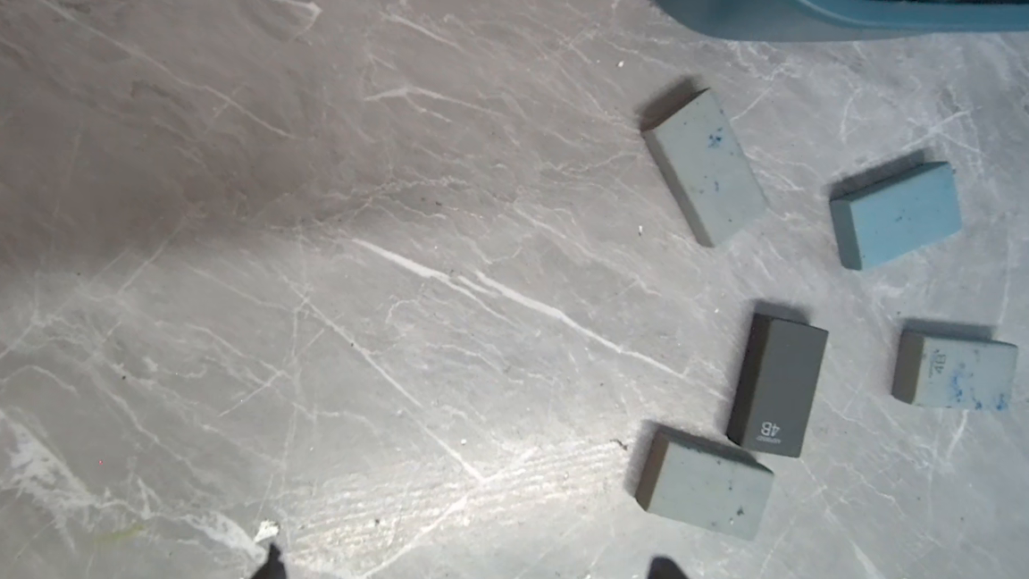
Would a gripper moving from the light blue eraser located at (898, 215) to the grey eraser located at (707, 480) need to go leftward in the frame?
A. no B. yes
B
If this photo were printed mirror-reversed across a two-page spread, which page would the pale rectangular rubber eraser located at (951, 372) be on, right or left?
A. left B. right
A
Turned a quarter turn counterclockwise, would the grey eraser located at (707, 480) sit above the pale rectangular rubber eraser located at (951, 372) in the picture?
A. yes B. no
B
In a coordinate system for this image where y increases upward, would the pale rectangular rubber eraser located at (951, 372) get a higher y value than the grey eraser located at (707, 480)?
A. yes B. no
A
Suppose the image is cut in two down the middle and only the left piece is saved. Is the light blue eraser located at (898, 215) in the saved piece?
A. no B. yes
A
